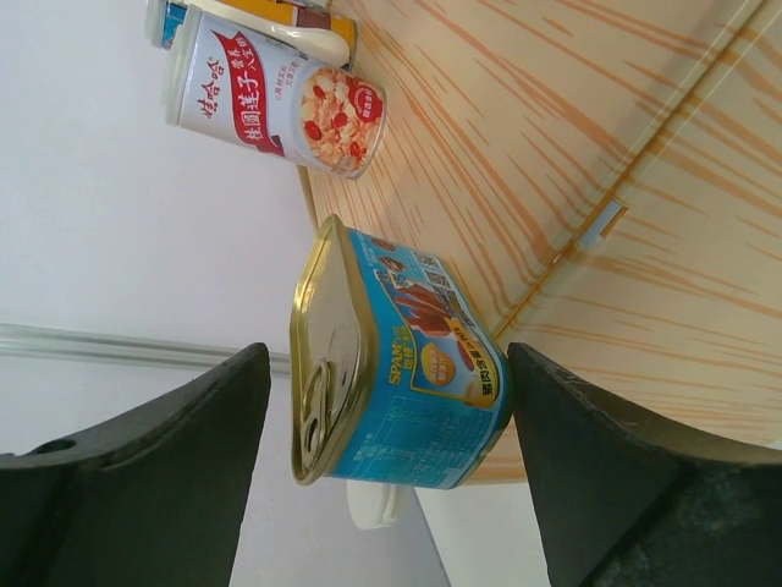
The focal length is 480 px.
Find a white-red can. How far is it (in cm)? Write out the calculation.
Location: (242, 88)
Endpoints: (169, 60), (378, 144)
Size in pixels = √((378 − 169)² + (144 − 60)²) = 225 px
Actual size ≈ 12.3 cm
Distance from the camera = focal length × actual size ÷ size in pixels = 480 × 12.3 ÷ 225 = 26.2 cm
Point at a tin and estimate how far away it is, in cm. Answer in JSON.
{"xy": [400, 385], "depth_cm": 13.1}
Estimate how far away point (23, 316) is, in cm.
65.5
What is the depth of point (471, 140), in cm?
20.0
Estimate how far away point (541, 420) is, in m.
0.12
